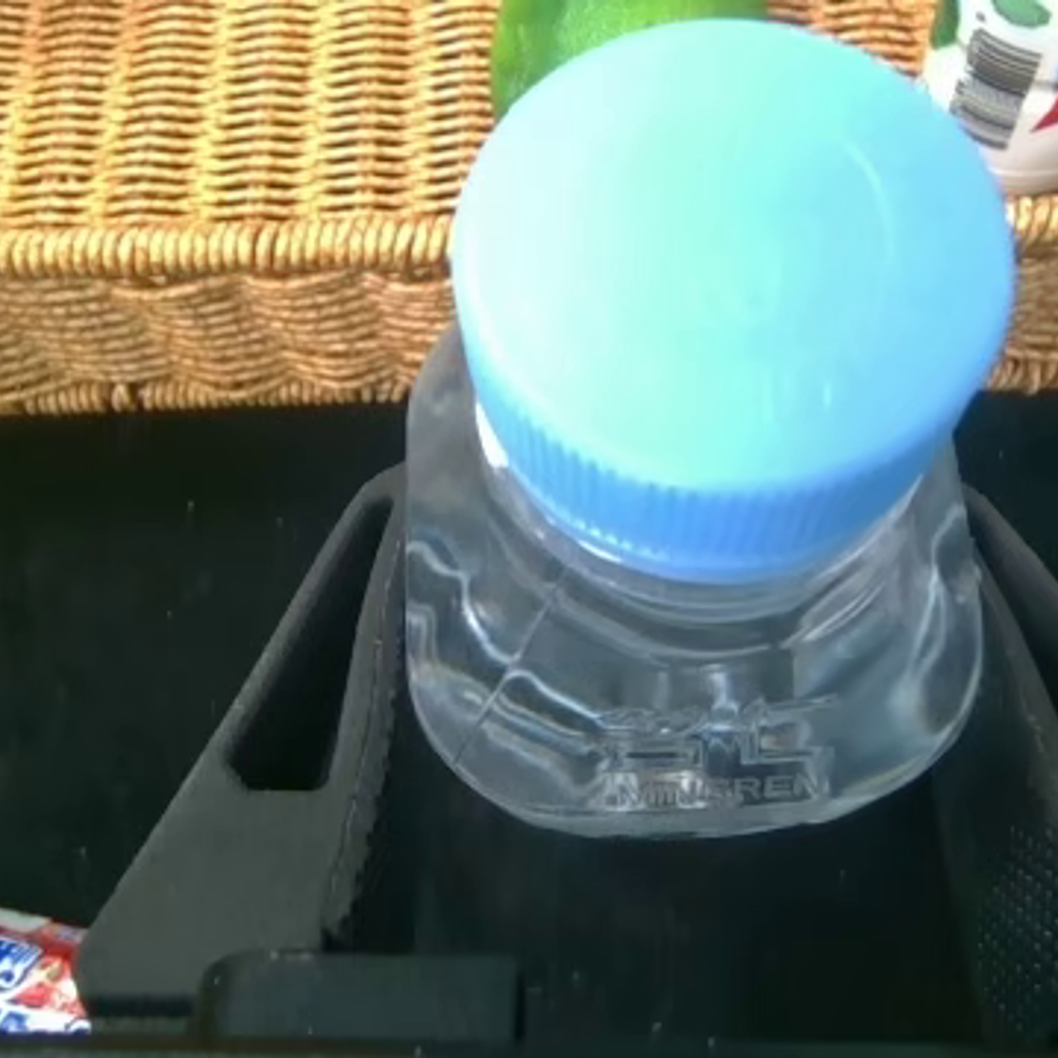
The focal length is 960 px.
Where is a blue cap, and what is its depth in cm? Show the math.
Position in the image: (736, 245)
Opposite edges: (486, 147), (945, 434)
Apparent size = √((945 − 486)² + (434 − 147)²) = 541 px
Real size ≈ 4.0 cm
Depth = focal length × real size / apparent size = 960 × 4.0 / 541 = 7.1 cm
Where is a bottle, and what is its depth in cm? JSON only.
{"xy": [697, 603], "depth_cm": 8.5}
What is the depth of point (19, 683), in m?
0.215
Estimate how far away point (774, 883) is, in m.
0.194
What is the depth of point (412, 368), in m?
0.219
